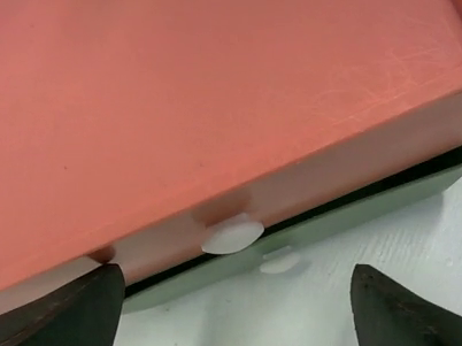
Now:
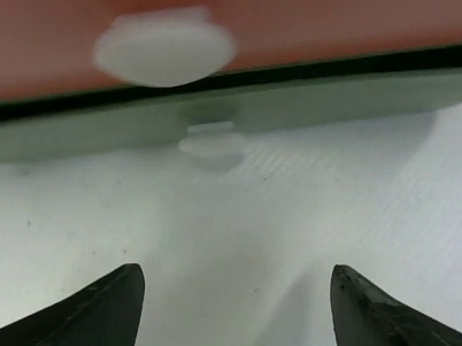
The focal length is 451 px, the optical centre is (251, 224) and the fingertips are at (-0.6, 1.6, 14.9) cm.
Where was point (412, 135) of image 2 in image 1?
[430, 211]
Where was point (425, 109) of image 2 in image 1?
[431, 194]
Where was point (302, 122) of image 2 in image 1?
[343, 228]
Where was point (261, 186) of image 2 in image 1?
[328, 279]
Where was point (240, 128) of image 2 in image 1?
[296, 247]
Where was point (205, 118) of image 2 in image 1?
[272, 248]
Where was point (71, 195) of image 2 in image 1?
[199, 318]
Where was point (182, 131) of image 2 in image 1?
[260, 259]
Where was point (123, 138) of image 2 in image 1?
[226, 272]
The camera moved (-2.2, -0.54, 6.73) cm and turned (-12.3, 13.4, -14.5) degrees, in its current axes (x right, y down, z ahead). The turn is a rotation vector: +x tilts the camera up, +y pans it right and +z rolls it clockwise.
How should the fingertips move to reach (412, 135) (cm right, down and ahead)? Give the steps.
Match in image 1: (430, 211)
Lens distortion: small
With the camera's turn undone = (430, 211) rotated by (12.3, -13.4, 14.5) degrees = (329, 148)
Shift in x = 329 - 412 = -83 px
Pixels from centre = 329 - 251 = 78 px
Depth = (focal length × move right - pixels from centre × move ahead) / shift = (451 × (-2.2) - 78 × 6.73) / (-83) = (-992.2 - 524.94) / (-83) = -1517.14 / (-83) = 18.3 cm
Right of the camera = (x - centre x) × depth / focal length = (412 - 251) × 18.3 / 451 = 6.5 cm
Down from the camera = (y - centre y) × depth / focal length = (135 - 224) × 18.3 / 451 = -3.6 cm
From the fingertips = (right, down, depth) - fingertips = (6.5, -3.6, 18.3) - (-0.6, 1.6, 14.9) = (7.1, -5.2, 3.4) cm
If I closed now, would that point be between the fingertips? no
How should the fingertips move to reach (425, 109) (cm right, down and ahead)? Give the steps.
Match in image 1: (431, 194)
Lens distortion: small
With the camera's turn undone = (431, 194) rotated by (12.3, -13.4, 14.5) degrees = (335, 132)
Shift in x = 335 - 425 = -90 px
Pixels from centre = 335 - 251 = 84 px
Depth = (focal length × move right - pixels from centre × move ahead) / shift = (451 × (-2.2) - 84 × 6.73) / (-90) = (-992.2 - 565.32) / (-90) = -1557.52 / (-90) = 17.3 cm
Right of the camera = (x - centre x) × depth / focal length = (425 - 251) × 17.3 / 451 = 6.7 cm
Down from the camera = (y - centre y) × depth / focal length = (109 - 224) × 17.3 / 451 = -4.4 cm
From the fingertips = (right, down, depth) - fingertips = (6.7, -4.4, 17.3) - (-0.6, 1.6, 14.9) = (7.3, -6.0, 2.4) cm
If I closed now, would that point be between the fingertips? no
